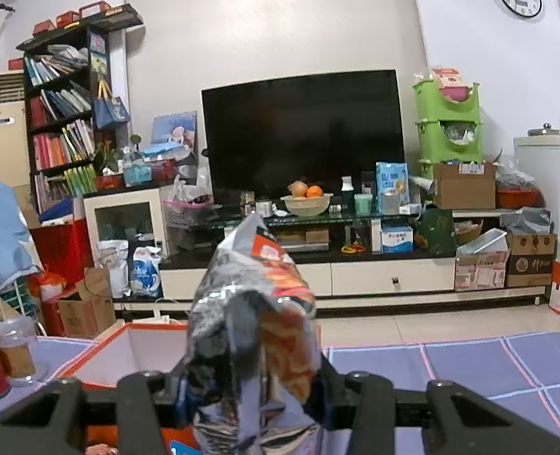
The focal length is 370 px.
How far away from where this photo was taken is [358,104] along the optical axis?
1821 mm

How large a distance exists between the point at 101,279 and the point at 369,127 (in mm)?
1560

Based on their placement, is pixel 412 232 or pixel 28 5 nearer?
pixel 412 232

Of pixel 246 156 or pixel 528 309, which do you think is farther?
pixel 246 156

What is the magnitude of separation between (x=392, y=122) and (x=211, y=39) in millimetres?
1278

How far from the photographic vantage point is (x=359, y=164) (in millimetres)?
1876

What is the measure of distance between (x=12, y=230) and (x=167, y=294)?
827mm

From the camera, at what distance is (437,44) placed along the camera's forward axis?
1981 mm

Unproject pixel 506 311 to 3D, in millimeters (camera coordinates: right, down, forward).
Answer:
(1098, 375, 1555)

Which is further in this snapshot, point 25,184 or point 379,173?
point 25,184

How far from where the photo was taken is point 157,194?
1.838 meters

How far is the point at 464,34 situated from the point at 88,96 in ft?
7.789

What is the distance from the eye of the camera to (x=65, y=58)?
78.42 inches

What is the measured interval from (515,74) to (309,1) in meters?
1.370

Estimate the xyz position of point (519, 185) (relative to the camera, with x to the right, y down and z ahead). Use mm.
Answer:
(1174, -234, 1590)

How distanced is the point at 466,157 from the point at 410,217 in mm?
539

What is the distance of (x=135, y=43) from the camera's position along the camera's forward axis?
89.64 inches

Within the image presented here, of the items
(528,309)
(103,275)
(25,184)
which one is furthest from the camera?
(25,184)

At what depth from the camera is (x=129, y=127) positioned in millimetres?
2329

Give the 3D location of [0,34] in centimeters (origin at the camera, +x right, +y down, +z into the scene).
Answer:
(-225.2, -168.6, 218.8)

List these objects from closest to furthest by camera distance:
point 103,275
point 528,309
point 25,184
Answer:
point 528,309
point 103,275
point 25,184

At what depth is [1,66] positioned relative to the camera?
219.1 cm

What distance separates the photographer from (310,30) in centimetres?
212.5
